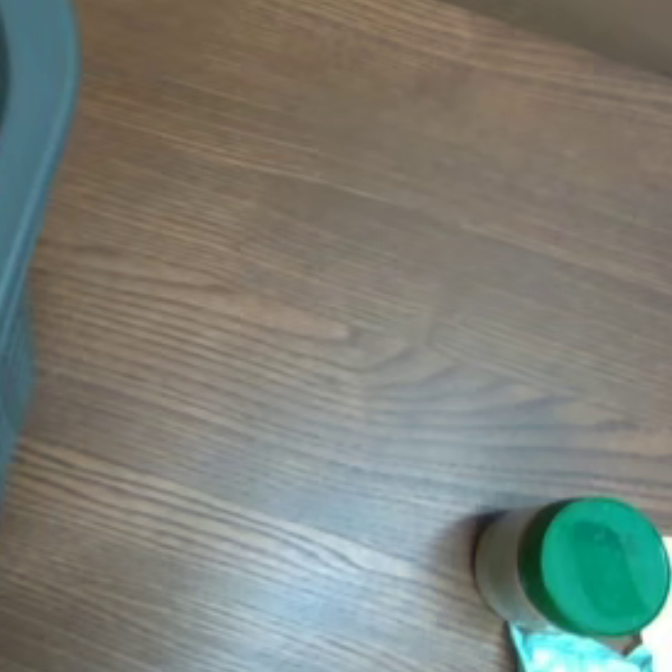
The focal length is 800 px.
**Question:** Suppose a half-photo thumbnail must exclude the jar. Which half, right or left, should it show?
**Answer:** Left

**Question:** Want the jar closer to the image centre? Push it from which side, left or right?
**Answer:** Right

